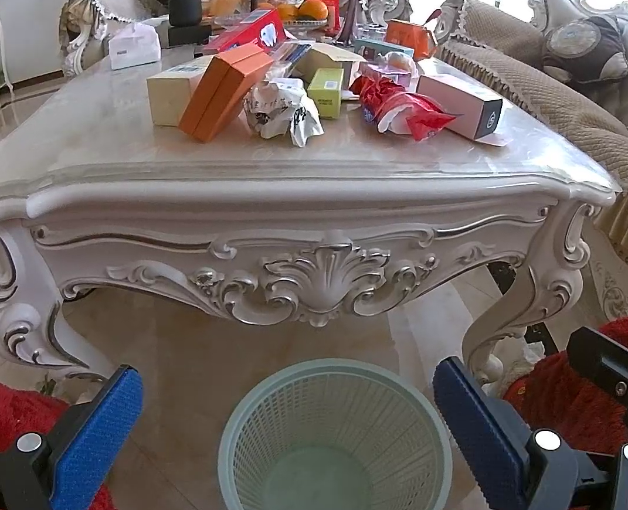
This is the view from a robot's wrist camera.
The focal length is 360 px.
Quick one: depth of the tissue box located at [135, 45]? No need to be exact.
about 496 millimeters
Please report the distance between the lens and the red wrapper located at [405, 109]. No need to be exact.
about 282 millimeters
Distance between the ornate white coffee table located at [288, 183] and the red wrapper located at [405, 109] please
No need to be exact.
about 124 millimeters
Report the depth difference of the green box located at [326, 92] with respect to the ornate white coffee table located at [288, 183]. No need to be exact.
about 50 millimeters
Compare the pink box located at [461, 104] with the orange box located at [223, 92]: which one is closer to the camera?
the orange box
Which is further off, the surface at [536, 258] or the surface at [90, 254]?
the surface at [536, 258]
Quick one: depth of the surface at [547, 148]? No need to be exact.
about 368 millimeters
